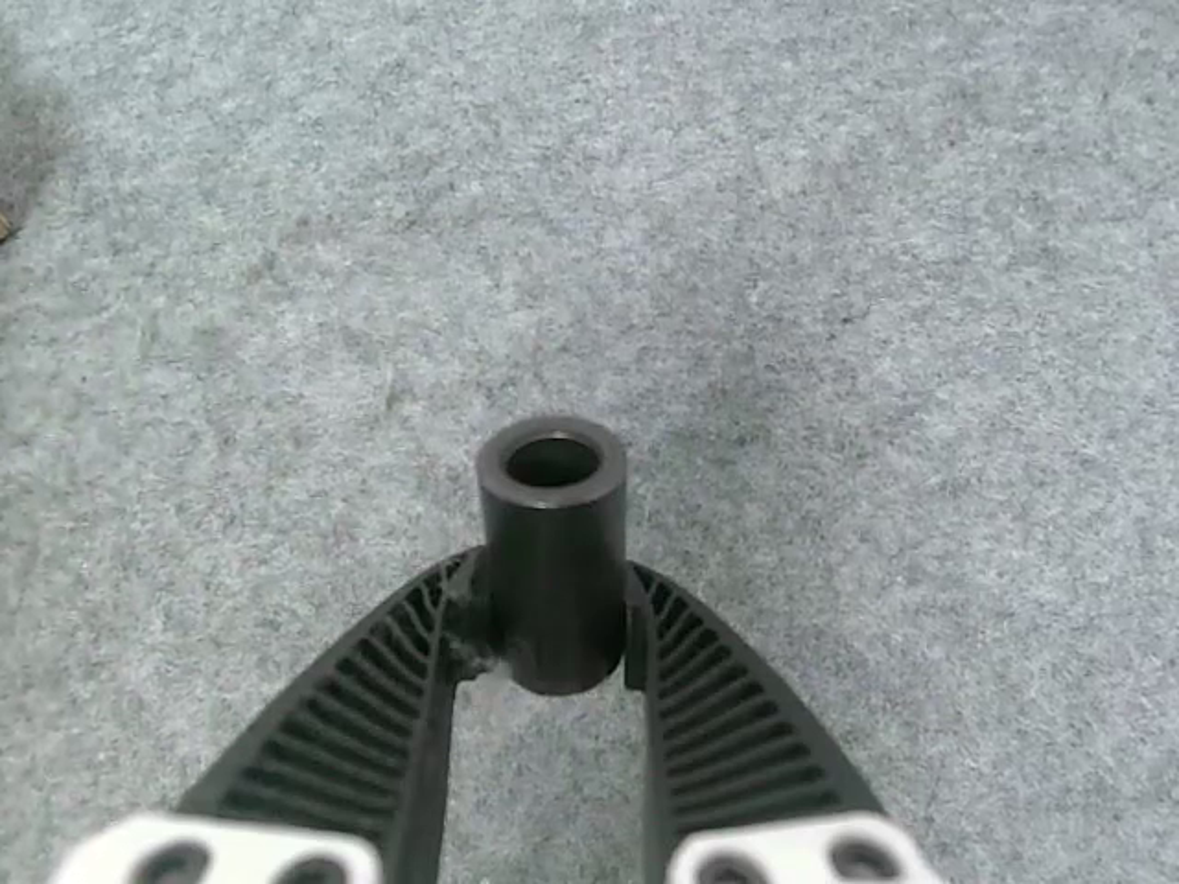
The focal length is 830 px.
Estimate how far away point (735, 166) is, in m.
0.297
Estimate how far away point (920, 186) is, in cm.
29.3
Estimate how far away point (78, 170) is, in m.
0.301
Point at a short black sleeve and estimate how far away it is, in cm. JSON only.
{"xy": [549, 555], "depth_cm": 11.1}
